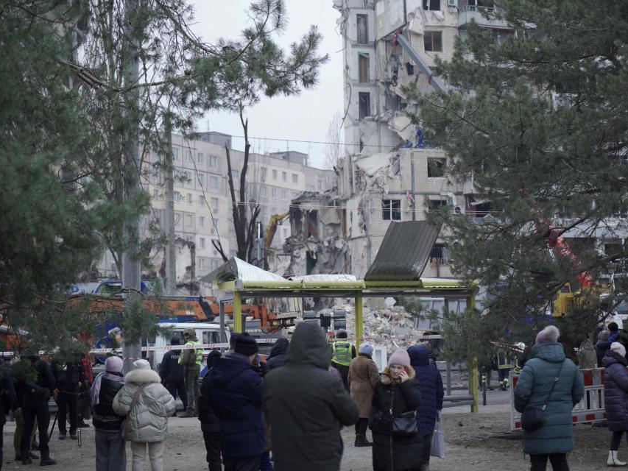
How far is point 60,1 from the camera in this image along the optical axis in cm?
900

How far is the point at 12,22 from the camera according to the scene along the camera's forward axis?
807 cm

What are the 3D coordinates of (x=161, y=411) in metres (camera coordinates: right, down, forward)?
(-1.77, 2.04, 10.80)

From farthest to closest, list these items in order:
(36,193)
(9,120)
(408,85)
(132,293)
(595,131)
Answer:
1. (408,85)
2. (595,131)
3. (132,293)
4. (9,120)
5. (36,193)

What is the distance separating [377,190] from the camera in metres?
67.1

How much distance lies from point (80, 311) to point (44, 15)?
9.92 ft

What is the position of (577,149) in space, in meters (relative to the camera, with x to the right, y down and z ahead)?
(3.97, -1.29, 13.94)

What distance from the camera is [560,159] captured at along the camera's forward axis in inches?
558

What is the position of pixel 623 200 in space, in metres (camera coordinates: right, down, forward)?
(4.50, -0.51, 13.42)

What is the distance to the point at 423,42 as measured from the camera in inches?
2848

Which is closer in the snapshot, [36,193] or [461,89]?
[36,193]

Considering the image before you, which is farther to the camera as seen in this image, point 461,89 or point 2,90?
point 461,89

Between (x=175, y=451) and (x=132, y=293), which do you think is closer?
(x=132, y=293)

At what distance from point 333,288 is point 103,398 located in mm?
8649

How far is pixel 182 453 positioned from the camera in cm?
1564

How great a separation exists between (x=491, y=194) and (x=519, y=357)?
2790 mm

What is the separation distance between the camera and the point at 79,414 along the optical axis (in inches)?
747

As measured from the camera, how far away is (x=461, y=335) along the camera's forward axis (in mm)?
15128

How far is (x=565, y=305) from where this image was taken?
16.7m

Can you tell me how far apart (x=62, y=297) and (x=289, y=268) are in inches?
2584

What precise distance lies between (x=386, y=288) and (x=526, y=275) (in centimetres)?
508

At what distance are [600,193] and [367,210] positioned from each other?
5406 cm

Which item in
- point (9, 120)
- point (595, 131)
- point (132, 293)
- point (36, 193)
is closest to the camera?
point (36, 193)
